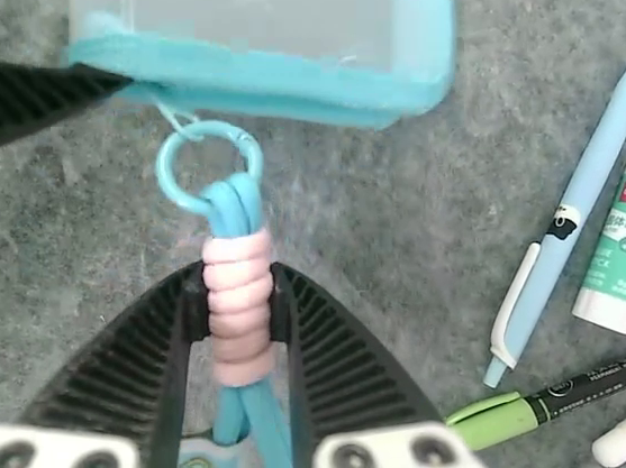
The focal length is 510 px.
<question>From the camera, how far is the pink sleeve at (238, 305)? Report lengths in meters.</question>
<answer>0.122</answer>
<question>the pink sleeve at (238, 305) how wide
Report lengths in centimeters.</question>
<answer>1.5</answer>
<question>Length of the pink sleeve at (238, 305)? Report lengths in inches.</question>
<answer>1.4</answer>
